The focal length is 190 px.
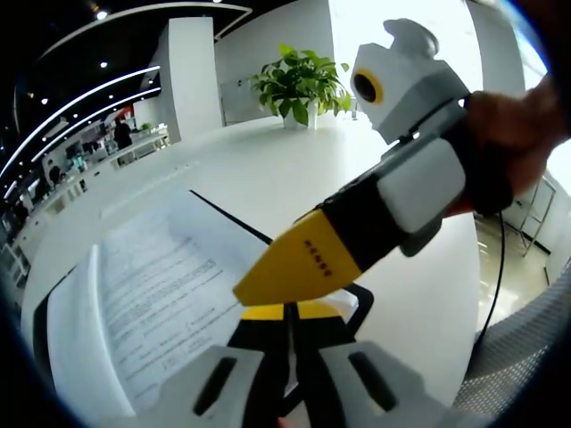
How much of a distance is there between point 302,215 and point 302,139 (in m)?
0.379

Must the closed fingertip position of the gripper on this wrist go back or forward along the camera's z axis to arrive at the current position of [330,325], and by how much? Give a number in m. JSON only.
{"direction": "back", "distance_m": 0.041}

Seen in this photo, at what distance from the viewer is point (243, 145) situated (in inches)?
20.60

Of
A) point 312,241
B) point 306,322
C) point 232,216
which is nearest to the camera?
point 312,241

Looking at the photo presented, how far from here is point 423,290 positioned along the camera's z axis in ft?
0.382

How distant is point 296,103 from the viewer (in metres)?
0.555

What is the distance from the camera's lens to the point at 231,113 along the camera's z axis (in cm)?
297.4

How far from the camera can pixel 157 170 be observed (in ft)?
1.477

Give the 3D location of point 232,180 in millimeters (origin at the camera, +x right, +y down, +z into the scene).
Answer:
(-97, -58, 313)

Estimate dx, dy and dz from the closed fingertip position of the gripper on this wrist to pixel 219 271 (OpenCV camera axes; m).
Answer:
(-0.061, -0.011, 0.028)

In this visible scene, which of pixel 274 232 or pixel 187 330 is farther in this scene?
pixel 274 232

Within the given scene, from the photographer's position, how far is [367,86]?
91 mm

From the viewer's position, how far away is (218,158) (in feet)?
1.449

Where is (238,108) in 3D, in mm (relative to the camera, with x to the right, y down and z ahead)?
(-867, -1845, 2827)

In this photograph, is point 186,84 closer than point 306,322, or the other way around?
point 306,322

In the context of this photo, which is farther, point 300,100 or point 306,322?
point 300,100

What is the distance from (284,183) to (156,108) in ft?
24.066

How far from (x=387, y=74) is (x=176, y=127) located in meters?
2.877

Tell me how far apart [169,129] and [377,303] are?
318.7 centimetres

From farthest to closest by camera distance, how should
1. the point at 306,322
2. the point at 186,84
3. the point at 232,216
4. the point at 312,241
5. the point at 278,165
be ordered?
1. the point at 186,84
2. the point at 278,165
3. the point at 232,216
4. the point at 306,322
5. the point at 312,241

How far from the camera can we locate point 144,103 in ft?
13.570

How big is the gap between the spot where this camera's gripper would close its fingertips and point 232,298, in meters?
0.044

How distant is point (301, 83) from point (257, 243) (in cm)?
53.4

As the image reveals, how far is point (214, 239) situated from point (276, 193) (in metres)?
0.114

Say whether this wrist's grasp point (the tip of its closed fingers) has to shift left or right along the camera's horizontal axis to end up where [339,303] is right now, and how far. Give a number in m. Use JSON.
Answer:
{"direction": "right", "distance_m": 0.031}

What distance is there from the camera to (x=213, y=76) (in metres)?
2.084

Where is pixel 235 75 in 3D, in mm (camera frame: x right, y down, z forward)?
(-941, -2451, 2557)
